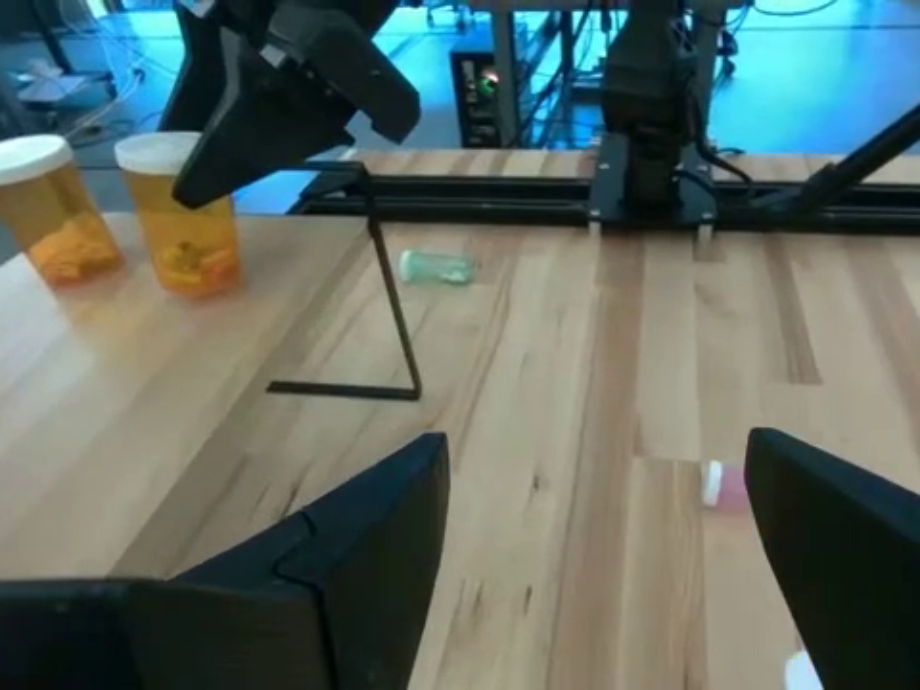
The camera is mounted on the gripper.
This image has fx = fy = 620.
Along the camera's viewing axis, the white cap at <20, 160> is twenty-nine centimetres out.
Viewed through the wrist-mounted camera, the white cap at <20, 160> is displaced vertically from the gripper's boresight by four centimetres up.
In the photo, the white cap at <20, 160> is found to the left of the gripper.
